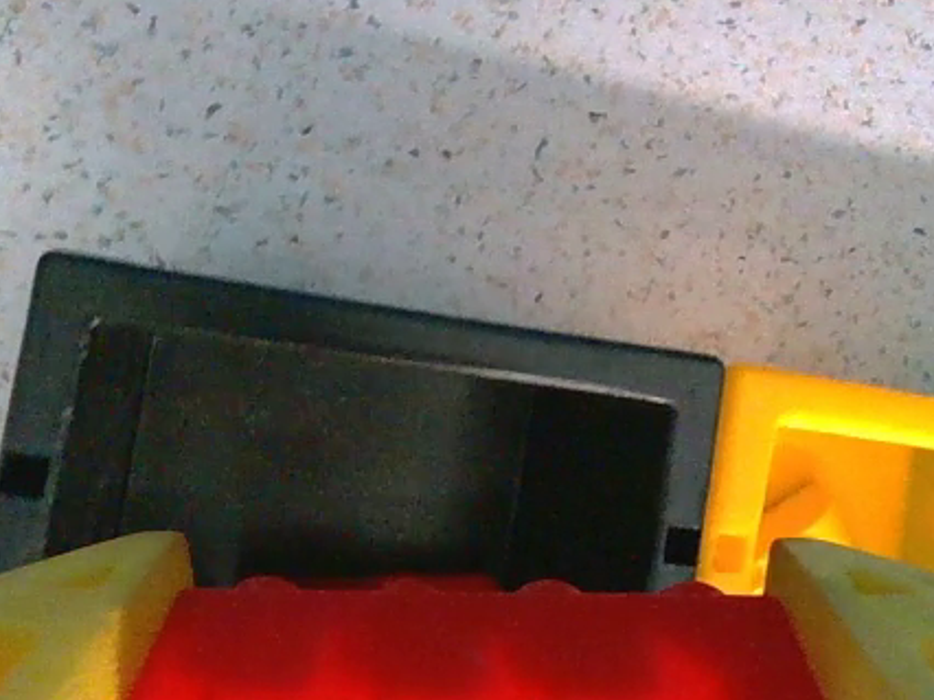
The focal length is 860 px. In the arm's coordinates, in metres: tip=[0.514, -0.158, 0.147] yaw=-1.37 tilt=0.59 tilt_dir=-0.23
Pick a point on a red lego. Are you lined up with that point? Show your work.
Red lego: pixel (476, 692)
Where the gripper would land: (476, 586)
Error right in the picture: about -0.004 m
Error up in the picture: about -0.005 m
Picture right, in the arm's axes = (cos(yaw), sin(yaw)) = (cos(-1.37), sin(-1.37)) = (0.199, -0.980)
Picture up, in the arm's axes = (-sin(yaw), cos(yaw)) = (0.980, 0.199)
Move = error right * picture right + error up * picture up = -0.004 * (0.199, -0.980) + (-0.005) * (0.980, 0.199) = (-0.006, 0.003) m
New position = tip + move = (0.514, -0.158) + (-0.006, 0.003) = (0.508, -0.155) m
Distance to move = sqrt((-0.006)^2 + 0.003^2) = 0.007 m
Lined up (within 0.02 m)? 0.007 < 0.02, so yes
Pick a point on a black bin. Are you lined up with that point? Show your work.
Black bin: pixel (356, 407)
Where the gripper would land: (476, 586)
Error right in the picture: about 0.003 m
Error up in the picture: about 0.008 m
Picture right, in the arm's axes = (cos(yaw), sin(yaw)) = (cos(-1.37), sin(-1.37)) = (0.199, -0.980)
Picture up, in the arm's axes = (-sin(yaw), cos(yaw)) = (0.980, 0.199)
Move = error right * picture right + error up * picture up = 0.003 * (0.199, -0.980) + 0.008 * (0.980, 0.199) = (0.008, -0.001) m
New position = tip + move = (0.514, -0.158) + (0.008, -0.001) = (0.522, -0.159) m
Distance to move = sqrt(0.008^2 + (-0.001)^2) = 0.008 m
Lined up (within 0.02 m)? 0.008 < 0.02, so yes
